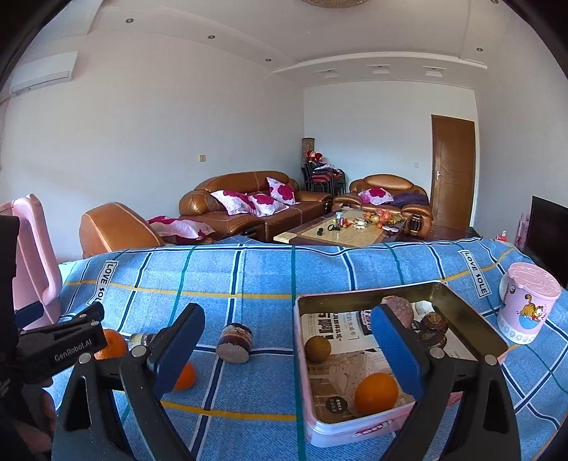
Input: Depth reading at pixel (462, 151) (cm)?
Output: 274
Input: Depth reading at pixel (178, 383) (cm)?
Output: 15
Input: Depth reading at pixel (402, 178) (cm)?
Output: 332
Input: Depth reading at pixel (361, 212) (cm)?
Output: 221
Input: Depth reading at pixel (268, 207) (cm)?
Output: 246
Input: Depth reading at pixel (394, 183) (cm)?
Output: 329
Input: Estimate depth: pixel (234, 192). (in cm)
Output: 231
